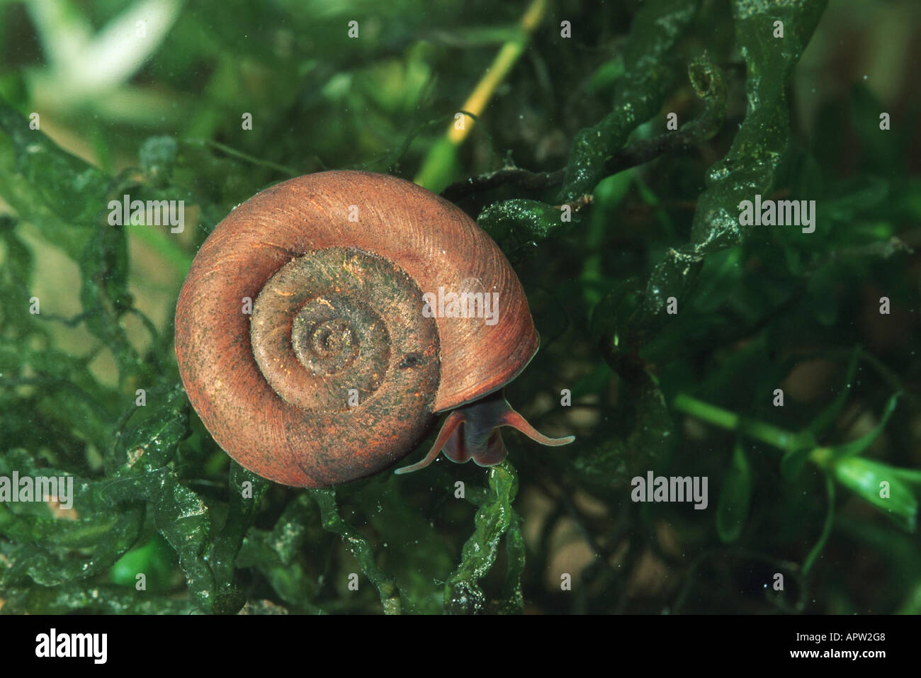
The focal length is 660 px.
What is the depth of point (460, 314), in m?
0.05
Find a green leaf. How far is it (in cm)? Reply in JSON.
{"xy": [734, 496], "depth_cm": 6.4}
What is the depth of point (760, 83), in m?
0.06
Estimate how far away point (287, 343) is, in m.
0.05
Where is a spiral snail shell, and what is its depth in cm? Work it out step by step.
Position in the image: (349, 331)
Edges: (178, 315), (534, 348)
Apparent size = √((534 - 178)² + (348 - 315)²) = 358 px
Actual size ≈ 2.5 cm
Depth = focal length × actual size / apparent size = 660 × 2.5 / 358 = 4.6 cm
